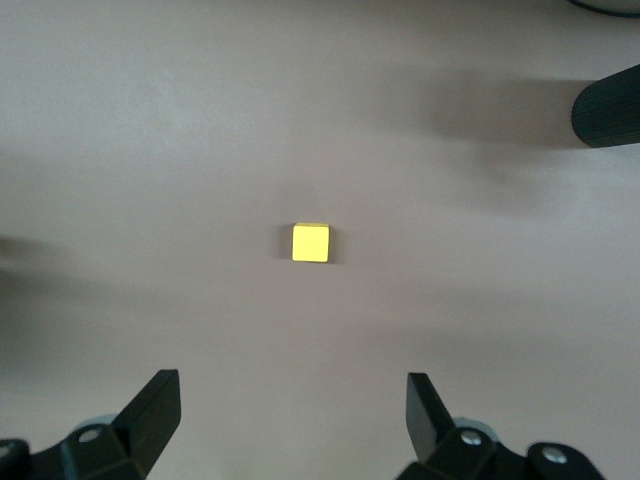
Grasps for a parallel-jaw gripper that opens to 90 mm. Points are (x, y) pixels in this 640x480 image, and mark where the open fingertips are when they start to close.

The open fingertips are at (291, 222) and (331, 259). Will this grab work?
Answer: Yes

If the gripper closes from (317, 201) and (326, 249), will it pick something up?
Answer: No

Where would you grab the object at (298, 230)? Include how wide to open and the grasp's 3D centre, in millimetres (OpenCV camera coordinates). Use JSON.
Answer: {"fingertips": [[288, 240], [334, 241]], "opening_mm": 68, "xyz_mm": [-16, -1, 572]}

